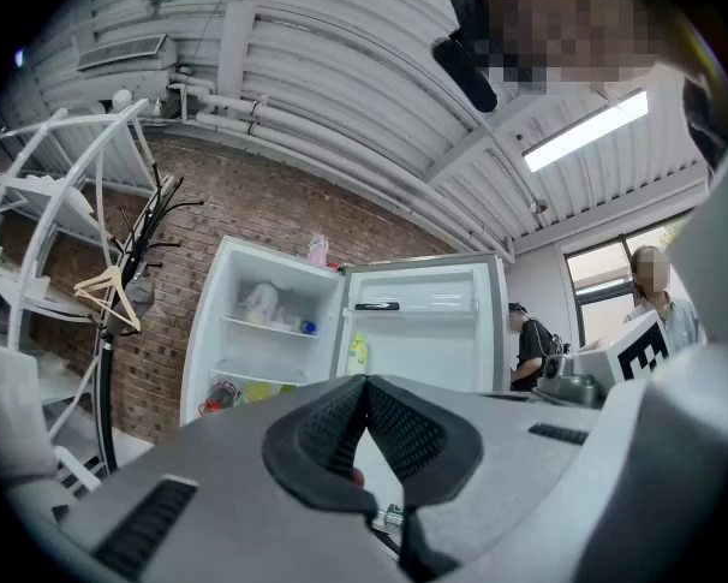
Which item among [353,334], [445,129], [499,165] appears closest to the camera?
[353,334]

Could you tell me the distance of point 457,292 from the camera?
0.44m

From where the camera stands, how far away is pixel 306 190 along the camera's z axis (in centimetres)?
132.2

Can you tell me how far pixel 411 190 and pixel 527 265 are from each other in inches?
82.39

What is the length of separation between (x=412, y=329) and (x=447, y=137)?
1.75 metres

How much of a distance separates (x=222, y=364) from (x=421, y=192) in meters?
1.81

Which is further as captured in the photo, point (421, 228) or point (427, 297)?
point (421, 228)

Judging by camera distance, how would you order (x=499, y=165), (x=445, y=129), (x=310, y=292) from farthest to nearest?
(x=499, y=165) > (x=445, y=129) > (x=310, y=292)

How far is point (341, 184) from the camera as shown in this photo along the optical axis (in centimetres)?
148.2

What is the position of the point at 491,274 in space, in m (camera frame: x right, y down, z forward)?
(0.326, -0.043, 0.406)

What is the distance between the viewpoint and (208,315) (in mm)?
464

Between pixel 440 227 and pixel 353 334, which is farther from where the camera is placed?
pixel 440 227

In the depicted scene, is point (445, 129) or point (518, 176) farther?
point (518, 176)

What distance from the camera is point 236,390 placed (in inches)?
24.30

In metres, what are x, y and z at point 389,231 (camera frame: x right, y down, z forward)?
(0.243, -0.569, 1.655)

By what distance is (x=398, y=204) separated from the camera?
1585mm

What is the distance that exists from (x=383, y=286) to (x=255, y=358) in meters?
0.77

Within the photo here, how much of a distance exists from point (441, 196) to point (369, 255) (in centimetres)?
85.8

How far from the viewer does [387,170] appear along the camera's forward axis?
1.26 metres

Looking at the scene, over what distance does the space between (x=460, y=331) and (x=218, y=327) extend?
2.622ft

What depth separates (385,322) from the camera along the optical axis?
50.2cm

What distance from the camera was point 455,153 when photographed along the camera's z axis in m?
1.26

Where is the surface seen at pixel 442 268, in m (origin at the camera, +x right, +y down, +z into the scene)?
(0.216, -0.063, 0.472)
